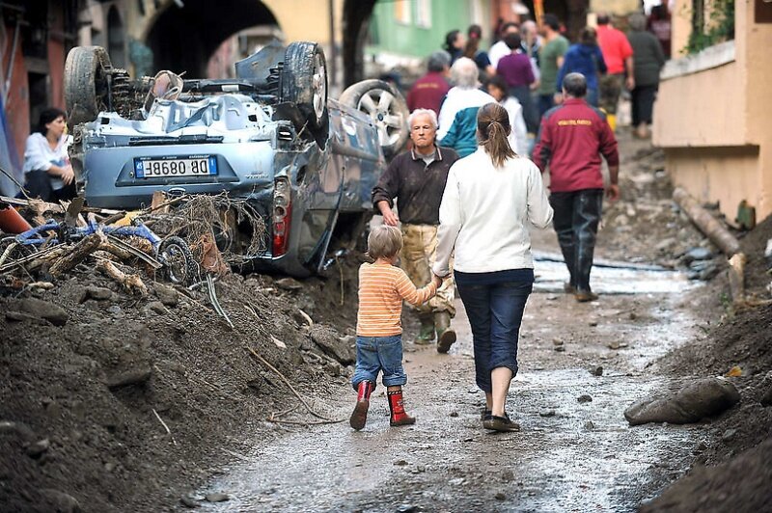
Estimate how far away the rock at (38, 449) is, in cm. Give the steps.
Opposite edges: (28, 455), (48, 439)
Actual size ≈ 11.0 cm
Size in the image = √((48 − 28)² + (455 − 439)²) = 26 px
Focal length ≈ 2070 px
Distance = focal length × actual size / size in the image = 2070 × 11.0 / 26 = 875.8 cm
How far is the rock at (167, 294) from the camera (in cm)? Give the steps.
Opposite edges: (152, 290), (179, 297)
Actual size ≈ 16.7 cm
Size in the image = √((179 − 152)² + (297 − 290)²) = 28 px
Distance = focal length × actual size / size in the image = 2070 × 16.7 / 28 = 1234.6 cm
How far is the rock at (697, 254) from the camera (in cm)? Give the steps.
Opposite edges: (682, 257), (712, 255)
Actual size ≈ 34.4 cm
Size in the image = √((712 − 682)² + (257 − 255)²) = 30 px
Distance = focal length × actual size / size in the image = 2070 × 34.4 / 30 = 2373.6 cm
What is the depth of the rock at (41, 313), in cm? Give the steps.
Opposite edges: (16, 300), (68, 319)
Actual size ≈ 29.0 cm
Size in the image = √((68 − 16)² + (319 − 300)²) = 55 px
Distance = focal length × actual size / size in the image = 2070 × 29.0 / 55 = 1091.5 cm
